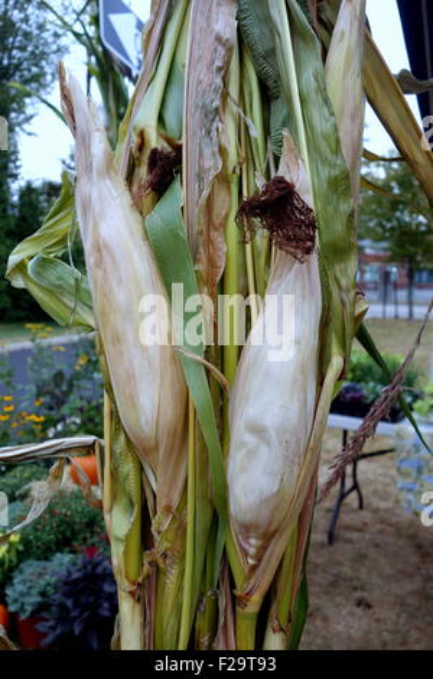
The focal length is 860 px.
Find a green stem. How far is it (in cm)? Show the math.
Position in the image: (188, 535)
Endpoints: (185, 647), (191, 399)
Span in the image = sqrt((191 - 185)^2 + (647 - 399)^2) = 248 px
Physical span ≈ 16.0 cm
Depth = focal length * physical span / span in the image = 860 * 16.0 / 248 = 55.5 cm
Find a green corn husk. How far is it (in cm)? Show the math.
Position in the image: (123, 302)
Endpoints: (71, 77), (171, 515)
Span in the image = sqrt((171 - 71)^2 + (515 - 77)^2) = 449 px
Physical span ≈ 28.4 cm
Depth = focal length * physical span / span in the image = 860 * 28.4 / 449 = 54.4 cm
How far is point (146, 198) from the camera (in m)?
0.56
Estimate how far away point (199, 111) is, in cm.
55.9
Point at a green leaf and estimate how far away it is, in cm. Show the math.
Position in the image: (192, 369)
Endpoints: (172, 184), (215, 582)
Span in the image = sqrt((215 - 172)^2 + (582 - 184)^2) = 400 px
Physical span ≈ 25.2 cm
Depth = focal length * physical span / span in the image = 860 * 25.2 / 400 = 54.2 cm
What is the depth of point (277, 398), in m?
0.52
